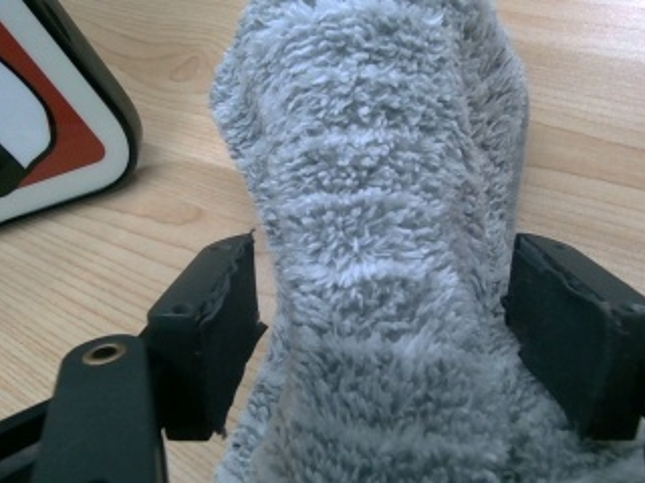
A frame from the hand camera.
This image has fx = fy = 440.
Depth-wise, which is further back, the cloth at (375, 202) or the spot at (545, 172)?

The spot at (545, 172).

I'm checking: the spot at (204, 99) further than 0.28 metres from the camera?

No.

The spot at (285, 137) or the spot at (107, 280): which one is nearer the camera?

The spot at (285, 137).

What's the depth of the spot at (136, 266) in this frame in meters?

~0.164 metres.

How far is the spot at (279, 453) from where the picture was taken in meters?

~0.063 metres.

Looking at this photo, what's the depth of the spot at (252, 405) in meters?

~0.094 metres.

